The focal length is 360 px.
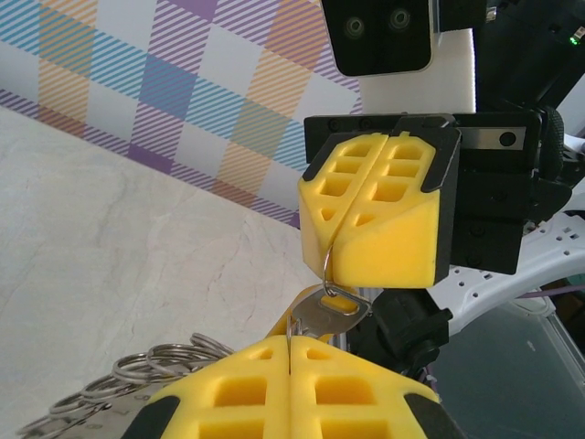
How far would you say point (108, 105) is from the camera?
653 millimetres

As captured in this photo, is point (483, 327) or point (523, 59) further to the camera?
point (483, 327)

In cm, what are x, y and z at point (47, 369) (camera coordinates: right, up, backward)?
(-22.8, -14.2, -33.7)

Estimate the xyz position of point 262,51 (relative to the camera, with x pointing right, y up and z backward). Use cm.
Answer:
(-4.0, 27.3, -57.7)

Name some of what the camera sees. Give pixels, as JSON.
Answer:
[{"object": "keyring", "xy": [137, 370]}, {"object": "small silver key", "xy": [320, 320]}]

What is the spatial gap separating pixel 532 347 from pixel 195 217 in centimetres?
69.8

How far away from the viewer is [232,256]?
1.816ft

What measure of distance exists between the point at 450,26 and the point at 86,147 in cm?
61.8

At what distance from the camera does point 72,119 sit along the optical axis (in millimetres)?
674

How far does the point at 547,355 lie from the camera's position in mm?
707

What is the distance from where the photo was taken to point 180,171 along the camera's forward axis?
2.354ft

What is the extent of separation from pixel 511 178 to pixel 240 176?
0.598 m

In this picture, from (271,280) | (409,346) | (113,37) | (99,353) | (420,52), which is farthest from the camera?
(113,37)

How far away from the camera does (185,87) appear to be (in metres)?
0.622

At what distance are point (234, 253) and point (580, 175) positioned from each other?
17.01 inches

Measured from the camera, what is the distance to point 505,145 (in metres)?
0.149

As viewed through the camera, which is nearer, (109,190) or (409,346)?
(409,346)

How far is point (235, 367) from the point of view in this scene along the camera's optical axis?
0.074m
